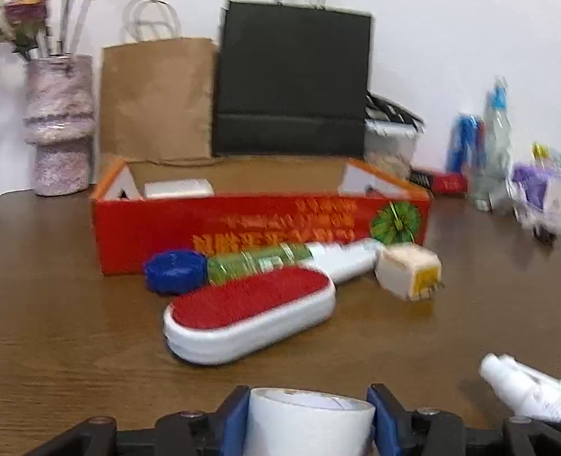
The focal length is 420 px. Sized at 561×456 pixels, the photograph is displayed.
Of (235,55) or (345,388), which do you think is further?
(235,55)

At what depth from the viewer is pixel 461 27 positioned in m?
0.790

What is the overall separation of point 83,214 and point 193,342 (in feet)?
1.324

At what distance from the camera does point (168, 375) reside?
0.235 meters

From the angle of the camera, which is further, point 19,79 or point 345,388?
point 19,79

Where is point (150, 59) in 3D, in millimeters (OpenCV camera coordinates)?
(-231, -304, 682)

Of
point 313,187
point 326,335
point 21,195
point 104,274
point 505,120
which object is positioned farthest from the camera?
point 505,120

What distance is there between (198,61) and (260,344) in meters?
0.581

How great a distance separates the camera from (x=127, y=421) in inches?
7.69

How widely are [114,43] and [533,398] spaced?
82.4 cm

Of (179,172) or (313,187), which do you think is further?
(313,187)

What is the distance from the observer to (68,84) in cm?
61.1

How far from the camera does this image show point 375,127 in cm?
72.1

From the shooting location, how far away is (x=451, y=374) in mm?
245

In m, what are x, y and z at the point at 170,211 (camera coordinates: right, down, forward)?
(-0.096, -0.016, 0.357)

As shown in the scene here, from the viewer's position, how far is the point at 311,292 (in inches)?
11.43

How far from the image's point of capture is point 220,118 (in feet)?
2.235

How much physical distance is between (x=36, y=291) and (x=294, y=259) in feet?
0.766

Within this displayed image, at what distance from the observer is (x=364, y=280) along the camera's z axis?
0.375 m

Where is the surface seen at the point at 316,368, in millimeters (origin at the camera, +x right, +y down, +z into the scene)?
(22, 87, 251)

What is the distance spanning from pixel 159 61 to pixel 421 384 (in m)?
0.669

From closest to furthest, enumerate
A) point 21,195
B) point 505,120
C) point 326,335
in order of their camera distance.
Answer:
point 326,335, point 21,195, point 505,120

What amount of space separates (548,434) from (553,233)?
23.72 inches
